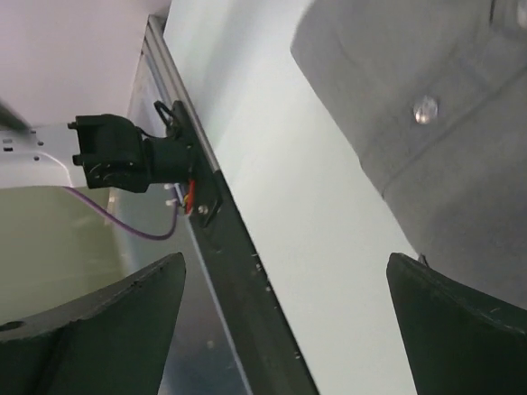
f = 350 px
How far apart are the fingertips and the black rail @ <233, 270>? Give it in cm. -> 31.1
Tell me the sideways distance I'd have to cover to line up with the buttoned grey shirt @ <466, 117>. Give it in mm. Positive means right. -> 96
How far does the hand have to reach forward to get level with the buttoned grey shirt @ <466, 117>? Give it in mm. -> 69
